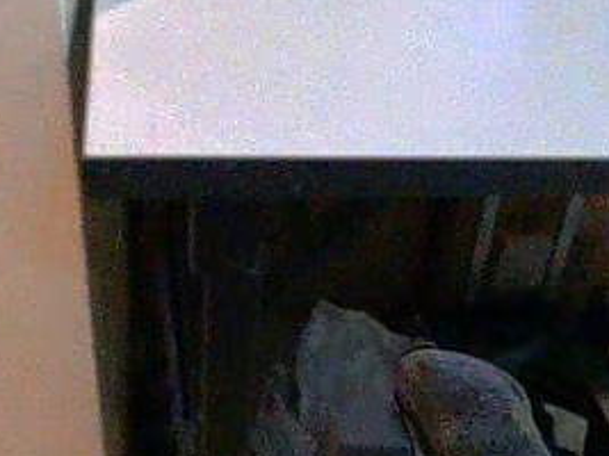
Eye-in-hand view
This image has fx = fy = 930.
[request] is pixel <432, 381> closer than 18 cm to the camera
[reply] yes
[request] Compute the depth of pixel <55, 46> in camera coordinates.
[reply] 39.8 cm.
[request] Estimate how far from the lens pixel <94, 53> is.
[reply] Somewhere near 38.2 cm.
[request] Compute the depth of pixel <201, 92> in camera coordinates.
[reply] 36.0 cm from the camera.
